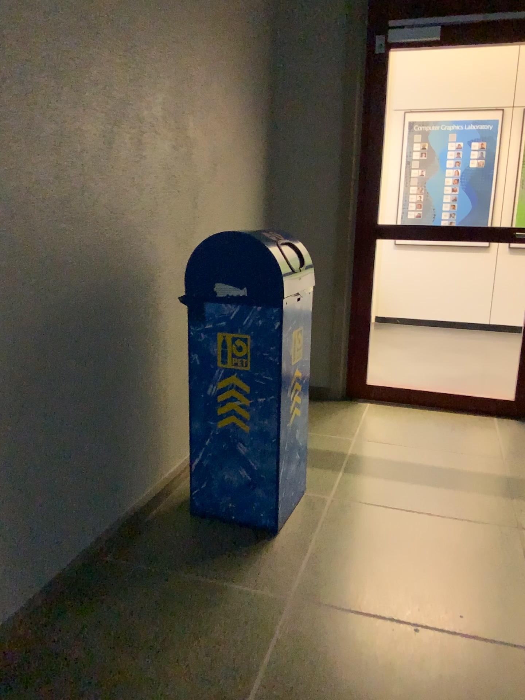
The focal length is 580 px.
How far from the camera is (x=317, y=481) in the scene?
8.36 feet

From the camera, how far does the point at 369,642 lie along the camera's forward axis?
5.24ft

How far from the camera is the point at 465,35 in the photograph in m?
3.13

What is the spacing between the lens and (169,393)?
236 centimetres

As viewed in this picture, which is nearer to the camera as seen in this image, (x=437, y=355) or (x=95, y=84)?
(x=95, y=84)

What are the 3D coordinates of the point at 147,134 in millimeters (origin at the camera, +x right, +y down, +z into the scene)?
(-404, -741, 2061)

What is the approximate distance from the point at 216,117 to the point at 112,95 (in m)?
0.89

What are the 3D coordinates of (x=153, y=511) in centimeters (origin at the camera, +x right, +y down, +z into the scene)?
(-42, 66, 225)

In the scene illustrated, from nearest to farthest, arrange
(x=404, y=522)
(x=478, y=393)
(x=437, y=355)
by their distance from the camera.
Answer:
(x=404, y=522), (x=478, y=393), (x=437, y=355)

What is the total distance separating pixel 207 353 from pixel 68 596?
2.93 feet

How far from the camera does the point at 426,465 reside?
108 inches

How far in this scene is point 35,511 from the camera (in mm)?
1644

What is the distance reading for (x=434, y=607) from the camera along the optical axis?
5.74 ft

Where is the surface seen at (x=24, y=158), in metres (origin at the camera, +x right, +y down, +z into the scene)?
(-0.60, -0.47, 1.48)

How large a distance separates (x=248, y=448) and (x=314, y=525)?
41cm

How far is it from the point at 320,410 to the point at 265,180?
1.43 m

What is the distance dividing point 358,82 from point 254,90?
63cm

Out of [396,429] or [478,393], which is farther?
[478,393]

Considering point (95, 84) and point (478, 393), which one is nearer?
point (95, 84)

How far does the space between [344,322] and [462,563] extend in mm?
1863

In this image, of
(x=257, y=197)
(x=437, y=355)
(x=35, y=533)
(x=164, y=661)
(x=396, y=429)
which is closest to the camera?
(x=164, y=661)

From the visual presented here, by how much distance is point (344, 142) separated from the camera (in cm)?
340

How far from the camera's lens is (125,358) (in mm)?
2082
